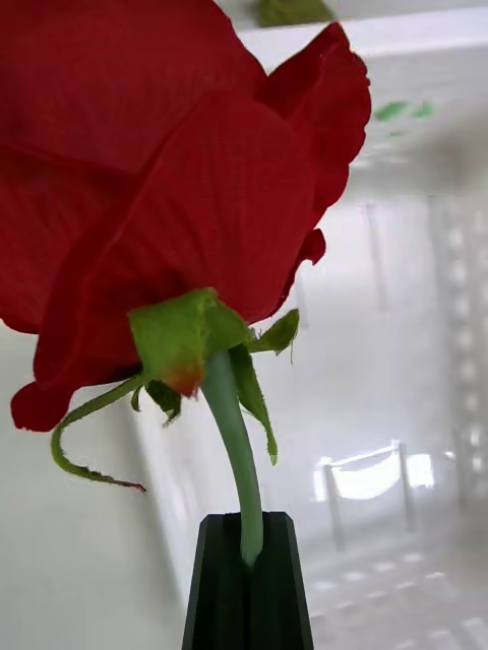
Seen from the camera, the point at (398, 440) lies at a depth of 29.8 cm.
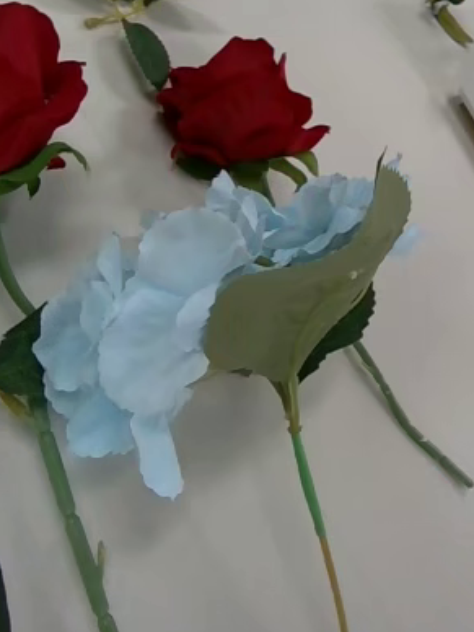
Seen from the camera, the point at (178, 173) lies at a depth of 34.0 cm.
